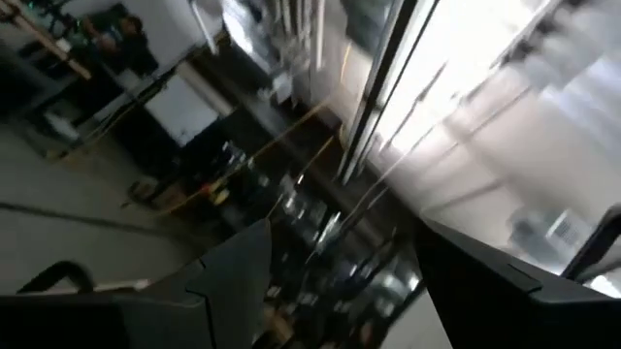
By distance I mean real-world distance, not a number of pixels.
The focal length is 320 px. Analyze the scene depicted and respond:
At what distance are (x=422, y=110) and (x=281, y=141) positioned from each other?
2.368m

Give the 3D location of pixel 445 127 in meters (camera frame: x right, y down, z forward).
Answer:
(1.254, -0.478, 2.963)

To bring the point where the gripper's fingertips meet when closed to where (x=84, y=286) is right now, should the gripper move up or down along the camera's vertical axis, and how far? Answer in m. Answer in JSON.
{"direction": "down", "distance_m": 0.196}

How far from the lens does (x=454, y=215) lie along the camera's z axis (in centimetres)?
405.3

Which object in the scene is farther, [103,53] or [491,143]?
[103,53]

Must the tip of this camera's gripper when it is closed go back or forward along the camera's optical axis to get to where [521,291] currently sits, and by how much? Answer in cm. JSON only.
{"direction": "back", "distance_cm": 5.0}

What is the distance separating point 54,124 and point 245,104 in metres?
2.311

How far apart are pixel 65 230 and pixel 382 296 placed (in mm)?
3870

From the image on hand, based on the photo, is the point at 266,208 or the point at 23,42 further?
the point at 266,208

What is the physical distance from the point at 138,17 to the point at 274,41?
63.33 inches

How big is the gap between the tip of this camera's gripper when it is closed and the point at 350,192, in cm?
476.9

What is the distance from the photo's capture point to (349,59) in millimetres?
3317

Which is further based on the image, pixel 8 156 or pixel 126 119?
pixel 126 119

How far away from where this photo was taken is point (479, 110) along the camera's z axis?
8.287 feet

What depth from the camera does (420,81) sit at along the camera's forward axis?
269.0cm

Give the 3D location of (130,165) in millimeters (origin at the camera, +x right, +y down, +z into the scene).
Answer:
(-2584, -180, 4415)

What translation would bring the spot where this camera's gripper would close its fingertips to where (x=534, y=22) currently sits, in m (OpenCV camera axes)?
(1.207, -0.876, 1.603)

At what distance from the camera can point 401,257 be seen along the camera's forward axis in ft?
15.503

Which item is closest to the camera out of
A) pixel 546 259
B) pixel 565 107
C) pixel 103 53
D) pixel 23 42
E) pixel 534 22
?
pixel 534 22

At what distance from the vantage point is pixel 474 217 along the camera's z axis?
3735 millimetres

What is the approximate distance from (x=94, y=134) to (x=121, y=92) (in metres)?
0.632

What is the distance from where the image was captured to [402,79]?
2834 millimetres

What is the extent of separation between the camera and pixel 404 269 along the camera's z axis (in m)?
4.696

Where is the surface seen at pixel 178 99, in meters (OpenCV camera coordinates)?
(-1.922, -1.119, 4.448)

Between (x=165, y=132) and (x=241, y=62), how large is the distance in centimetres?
155.2

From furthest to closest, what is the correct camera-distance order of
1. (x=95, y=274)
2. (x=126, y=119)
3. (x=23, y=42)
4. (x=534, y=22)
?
(x=126, y=119) > (x=23, y=42) > (x=95, y=274) > (x=534, y=22)

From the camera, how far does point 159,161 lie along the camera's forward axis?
178.35 inches
